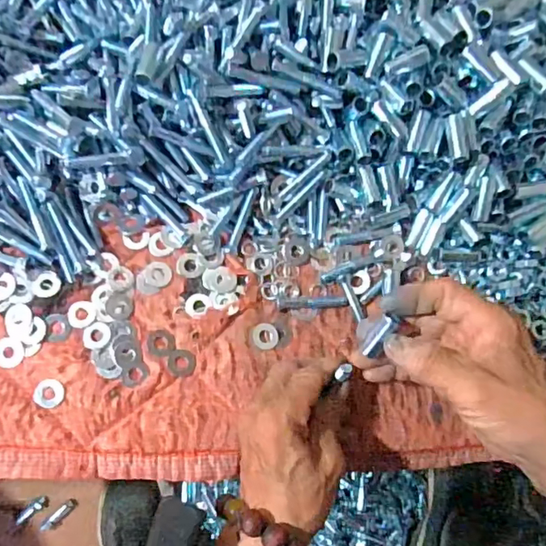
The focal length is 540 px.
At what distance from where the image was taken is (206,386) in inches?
16.16

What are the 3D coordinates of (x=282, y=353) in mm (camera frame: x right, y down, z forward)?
(8, 65, 425)

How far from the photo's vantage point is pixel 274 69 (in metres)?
0.426

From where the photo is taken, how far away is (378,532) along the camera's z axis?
0.756m

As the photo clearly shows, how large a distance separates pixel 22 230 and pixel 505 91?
1.234ft

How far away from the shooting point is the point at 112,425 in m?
0.394

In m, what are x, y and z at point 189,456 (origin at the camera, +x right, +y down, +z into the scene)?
(-0.063, 0.140, 0.395)

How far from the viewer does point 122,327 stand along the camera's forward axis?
0.418 m

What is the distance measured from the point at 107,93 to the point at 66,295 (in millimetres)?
156

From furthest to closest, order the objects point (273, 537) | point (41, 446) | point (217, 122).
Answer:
point (217, 122), point (41, 446), point (273, 537)

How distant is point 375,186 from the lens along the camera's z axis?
447mm

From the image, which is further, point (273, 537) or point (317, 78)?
point (317, 78)

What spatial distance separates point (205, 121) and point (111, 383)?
0.210 metres

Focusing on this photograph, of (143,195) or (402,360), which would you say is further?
(143,195)

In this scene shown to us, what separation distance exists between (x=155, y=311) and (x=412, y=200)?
22.7 centimetres

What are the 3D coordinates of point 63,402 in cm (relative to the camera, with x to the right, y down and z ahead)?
(-15.8, 9.8, 39.6)

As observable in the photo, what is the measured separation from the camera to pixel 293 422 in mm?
347

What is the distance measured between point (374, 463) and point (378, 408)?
0.146 ft

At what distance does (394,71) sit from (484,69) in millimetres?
67

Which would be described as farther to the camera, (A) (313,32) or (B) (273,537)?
(A) (313,32)

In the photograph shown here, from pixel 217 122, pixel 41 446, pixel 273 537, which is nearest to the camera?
pixel 273 537

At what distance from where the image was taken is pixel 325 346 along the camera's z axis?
1.424 feet

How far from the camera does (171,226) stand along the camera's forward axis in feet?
1.441
